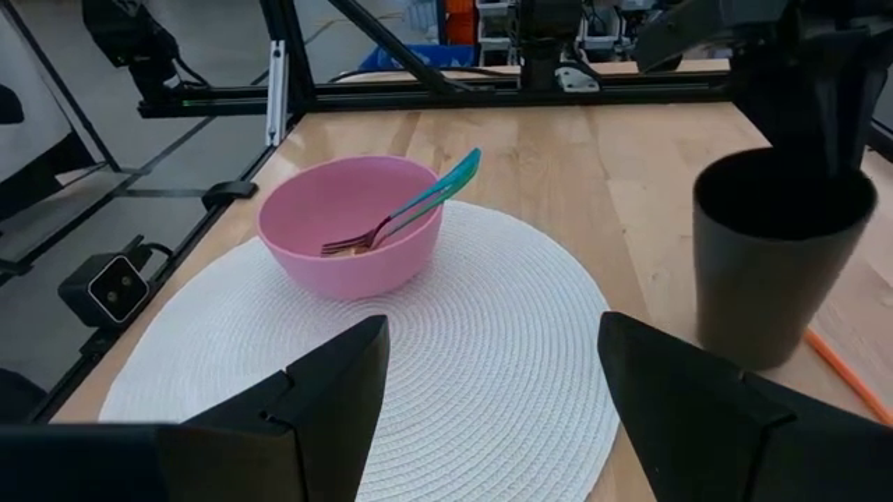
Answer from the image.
Input: Which way would a fan aimed from the cup seen at (x=783, y=215) at the teal-handled fork seen at (x=444, y=188) push the air, left or right as seen by the camera?
Output: left
Input: If a zoomed-in crop is centered on the cup seen at (x=783, y=215) and I want it on the teal-handled fork seen at (x=444, y=188) instead, which way do I slide the crop, right or left?
Output: left
